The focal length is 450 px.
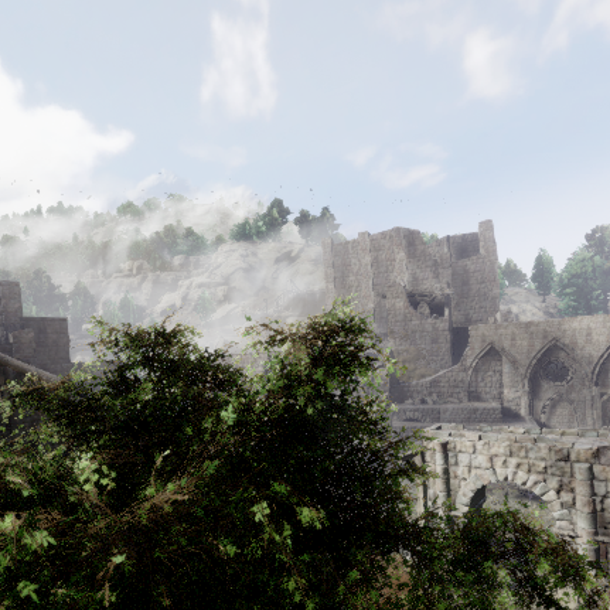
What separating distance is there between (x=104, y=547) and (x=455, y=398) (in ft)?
119

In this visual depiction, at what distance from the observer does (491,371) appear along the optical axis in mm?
35288

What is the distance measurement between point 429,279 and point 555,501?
43.5 metres

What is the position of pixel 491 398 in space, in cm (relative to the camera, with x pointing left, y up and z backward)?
(-1410, -737, -3515)

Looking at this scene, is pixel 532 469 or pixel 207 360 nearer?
pixel 207 360

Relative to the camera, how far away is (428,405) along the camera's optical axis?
34.9 meters

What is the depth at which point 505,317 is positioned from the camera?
1443 inches

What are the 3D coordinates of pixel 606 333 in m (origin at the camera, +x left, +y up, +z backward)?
(-19.79, -2.15, -31.62)

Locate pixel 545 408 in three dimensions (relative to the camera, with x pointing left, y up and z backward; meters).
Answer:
(-17.13, -7.66, -33.30)

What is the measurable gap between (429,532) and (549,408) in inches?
1324

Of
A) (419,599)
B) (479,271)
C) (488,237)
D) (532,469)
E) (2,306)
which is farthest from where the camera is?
(488,237)

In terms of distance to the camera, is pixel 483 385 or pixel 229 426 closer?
pixel 229 426

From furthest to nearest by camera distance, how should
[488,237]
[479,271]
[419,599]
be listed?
[488,237]
[479,271]
[419,599]

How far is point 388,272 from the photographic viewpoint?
58.7 m

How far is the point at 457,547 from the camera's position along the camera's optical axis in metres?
4.23

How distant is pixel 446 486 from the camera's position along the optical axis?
16923mm

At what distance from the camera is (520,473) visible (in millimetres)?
15640

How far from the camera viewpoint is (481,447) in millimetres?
16492

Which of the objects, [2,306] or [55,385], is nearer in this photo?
[55,385]

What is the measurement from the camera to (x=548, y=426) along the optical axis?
3326cm

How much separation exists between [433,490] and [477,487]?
66.8 inches

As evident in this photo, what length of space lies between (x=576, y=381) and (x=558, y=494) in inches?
797

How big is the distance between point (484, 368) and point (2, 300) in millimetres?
36633
